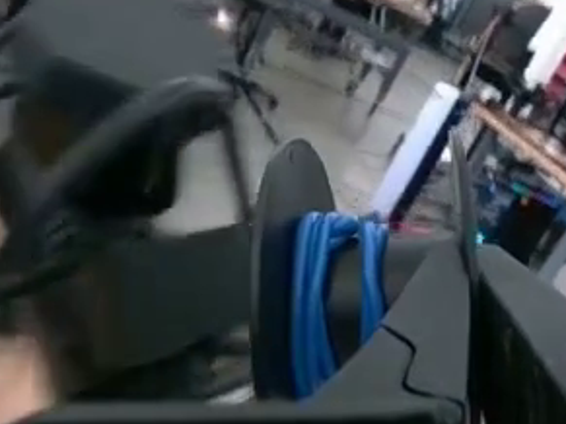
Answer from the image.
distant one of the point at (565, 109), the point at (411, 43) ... the point at (411, 43)
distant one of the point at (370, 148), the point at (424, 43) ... the point at (424, 43)
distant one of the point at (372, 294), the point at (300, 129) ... the point at (300, 129)
